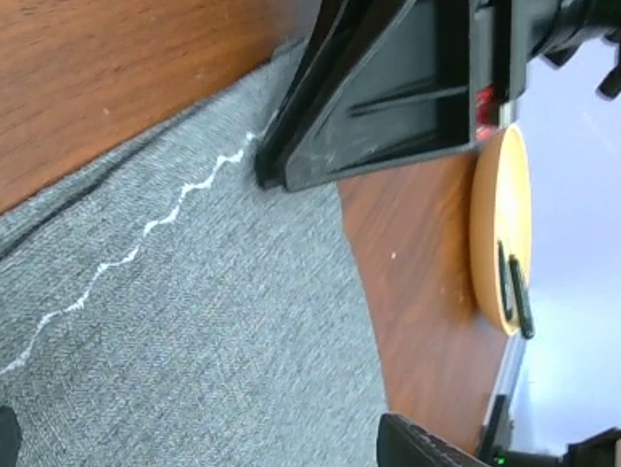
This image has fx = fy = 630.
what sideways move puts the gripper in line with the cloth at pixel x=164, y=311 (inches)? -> 0.5 in to the left.
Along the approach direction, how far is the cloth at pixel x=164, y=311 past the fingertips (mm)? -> Approximately 57 mm.
